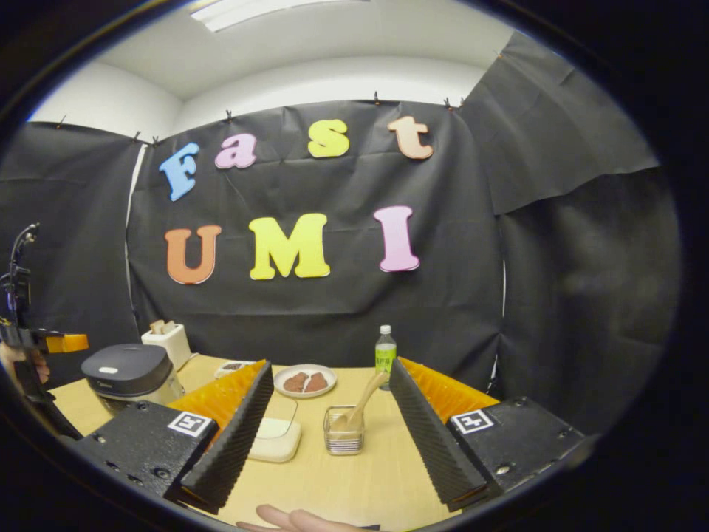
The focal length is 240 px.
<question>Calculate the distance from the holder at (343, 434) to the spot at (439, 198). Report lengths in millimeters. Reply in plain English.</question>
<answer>The direct distance between the holder at (343, 434) and the spot at (439, 198) works out to 1025 millimeters.</answer>
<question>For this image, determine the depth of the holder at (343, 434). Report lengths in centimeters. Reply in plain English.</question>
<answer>Seen from the camera, the holder at (343, 434) lies at a depth of 35.7 centimeters.</answer>
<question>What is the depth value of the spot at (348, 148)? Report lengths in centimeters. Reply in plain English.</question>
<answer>The spot at (348, 148) lies at roughly 100.8 centimeters from the camera.</answer>
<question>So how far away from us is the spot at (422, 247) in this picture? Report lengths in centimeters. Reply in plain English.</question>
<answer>The camera is separated from the spot at (422, 247) by 99.8 centimeters.</answer>
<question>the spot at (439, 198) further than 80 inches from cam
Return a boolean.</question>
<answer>False</answer>
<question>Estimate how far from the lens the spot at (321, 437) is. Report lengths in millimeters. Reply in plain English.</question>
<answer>In this image, the depth of the spot at (321, 437) is roughly 406 millimeters.</answer>
